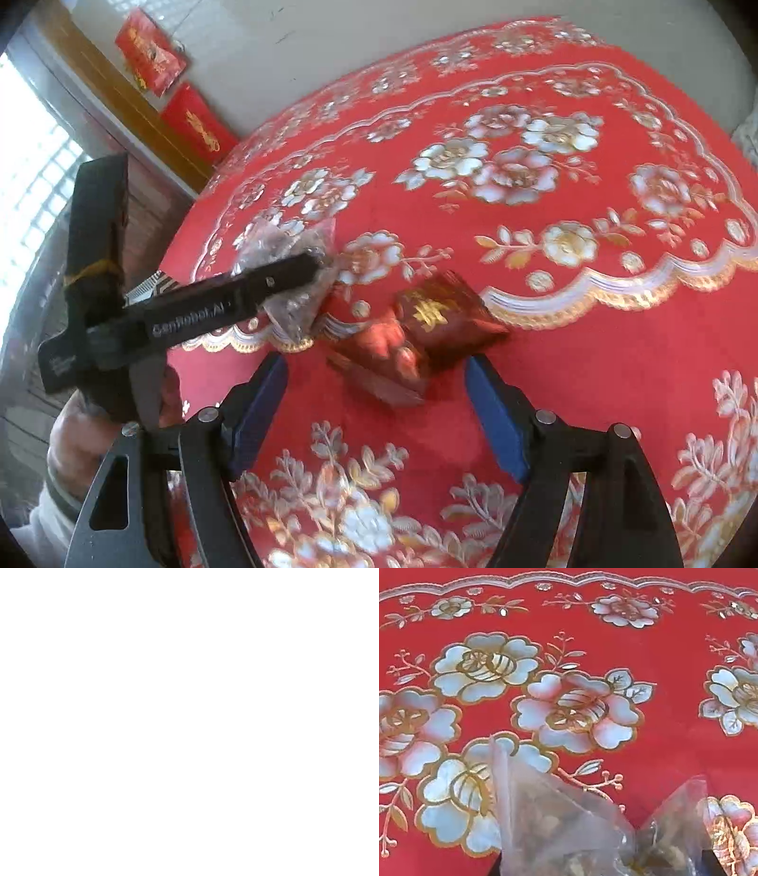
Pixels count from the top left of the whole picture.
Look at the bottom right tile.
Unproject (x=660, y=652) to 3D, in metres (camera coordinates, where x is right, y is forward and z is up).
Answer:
(0.057, 0.210, 0.045)

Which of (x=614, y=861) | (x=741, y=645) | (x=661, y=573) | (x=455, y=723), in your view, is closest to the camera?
(x=614, y=861)

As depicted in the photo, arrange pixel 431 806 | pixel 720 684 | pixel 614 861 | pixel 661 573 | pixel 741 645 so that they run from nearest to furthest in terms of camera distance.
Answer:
pixel 614 861 → pixel 431 806 → pixel 720 684 → pixel 741 645 → pixel 661 573

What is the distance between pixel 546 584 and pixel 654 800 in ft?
0.580

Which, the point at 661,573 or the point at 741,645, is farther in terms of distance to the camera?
the point at 661,573

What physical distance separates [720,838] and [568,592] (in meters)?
0.191

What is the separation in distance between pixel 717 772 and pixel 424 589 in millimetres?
229

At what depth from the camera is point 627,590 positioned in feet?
0.836

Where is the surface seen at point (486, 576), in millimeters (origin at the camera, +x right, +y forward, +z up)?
(-63, 246, 111)

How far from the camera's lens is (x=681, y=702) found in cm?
18.5

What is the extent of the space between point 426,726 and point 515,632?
0.082 meters

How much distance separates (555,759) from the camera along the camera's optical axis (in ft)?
0.503

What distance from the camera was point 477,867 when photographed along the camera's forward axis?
0.395 feet

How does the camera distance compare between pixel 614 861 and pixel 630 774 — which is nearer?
pixel 614 861

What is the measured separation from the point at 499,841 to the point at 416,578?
217 millimetres

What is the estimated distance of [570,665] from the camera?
19.2cm

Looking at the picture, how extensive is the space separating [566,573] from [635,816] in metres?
0.202

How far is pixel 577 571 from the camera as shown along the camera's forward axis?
26.4cm

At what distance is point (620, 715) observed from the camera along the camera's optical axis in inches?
6.84

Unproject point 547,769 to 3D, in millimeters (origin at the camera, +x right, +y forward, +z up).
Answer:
(-9, 150, -20)

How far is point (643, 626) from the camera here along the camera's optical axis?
22.6 centimetres

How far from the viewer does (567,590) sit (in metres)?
0.244

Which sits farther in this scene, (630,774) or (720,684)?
(720,684)
